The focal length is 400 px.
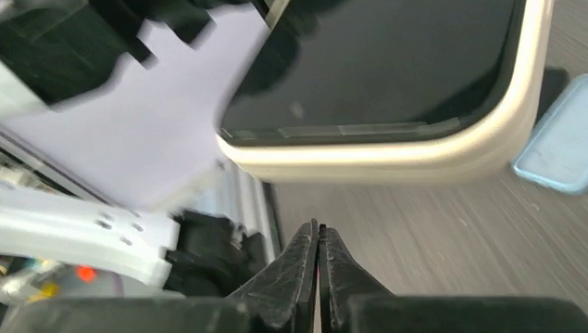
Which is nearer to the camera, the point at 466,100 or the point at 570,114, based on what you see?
the point at 466,100

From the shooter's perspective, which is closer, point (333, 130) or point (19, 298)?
point (333, 130)

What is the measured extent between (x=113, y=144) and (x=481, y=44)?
71.5 cm

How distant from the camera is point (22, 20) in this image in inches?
9.07

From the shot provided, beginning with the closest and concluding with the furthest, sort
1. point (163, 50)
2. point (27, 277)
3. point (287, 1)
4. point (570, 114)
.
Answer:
point (287, 1) → point (570, 114) → point (163, 50) → point (27, 277)

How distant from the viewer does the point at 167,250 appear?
1.319 ft

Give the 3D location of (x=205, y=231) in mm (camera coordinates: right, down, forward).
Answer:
(-95, 71, 438)

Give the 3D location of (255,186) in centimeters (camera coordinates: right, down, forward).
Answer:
(-6.2, 3.4, 66.4)

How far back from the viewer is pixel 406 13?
0.294 ft

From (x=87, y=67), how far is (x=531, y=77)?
0.249 metres

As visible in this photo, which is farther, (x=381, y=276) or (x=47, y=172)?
(x=47, y=172)

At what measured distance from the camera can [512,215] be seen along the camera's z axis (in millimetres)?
400

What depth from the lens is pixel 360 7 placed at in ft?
0.335

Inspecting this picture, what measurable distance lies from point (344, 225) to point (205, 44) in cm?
34.2

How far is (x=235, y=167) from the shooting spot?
28.90 inches

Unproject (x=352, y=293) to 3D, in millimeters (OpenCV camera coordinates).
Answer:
(12, 26, 82)

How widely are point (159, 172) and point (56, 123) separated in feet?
0.587

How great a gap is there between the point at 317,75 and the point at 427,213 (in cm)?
40.1

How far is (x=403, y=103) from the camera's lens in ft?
0.240

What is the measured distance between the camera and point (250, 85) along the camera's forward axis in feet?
0.355

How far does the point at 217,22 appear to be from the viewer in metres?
0.601

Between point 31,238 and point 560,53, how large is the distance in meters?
0.630

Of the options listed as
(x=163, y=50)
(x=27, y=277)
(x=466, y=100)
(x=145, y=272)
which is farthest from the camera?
(x=27, y=277)
